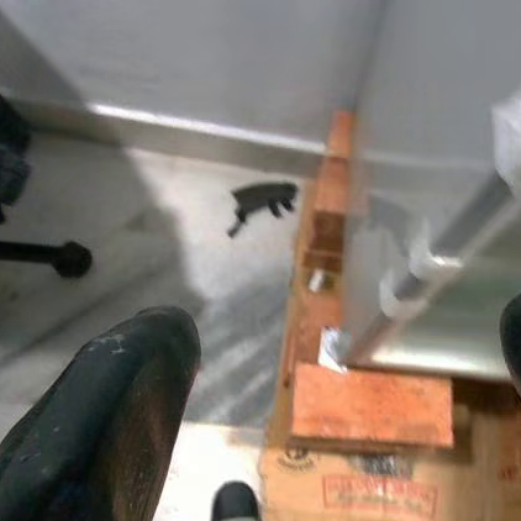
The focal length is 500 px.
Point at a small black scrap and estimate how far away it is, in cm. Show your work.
Location: (258, 196)
Edges: (234, 213), (296, 186)
Apparent size = √((296 - 234)² + (213 - 186)²) = 68 px
Real size ≈ 12.2 cm
Depth = focal length · real size / apparent size = 500 · 12.2 / 68 = 89.7 cm
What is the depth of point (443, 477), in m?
0.776
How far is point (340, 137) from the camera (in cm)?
75.6
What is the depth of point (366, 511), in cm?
73.6
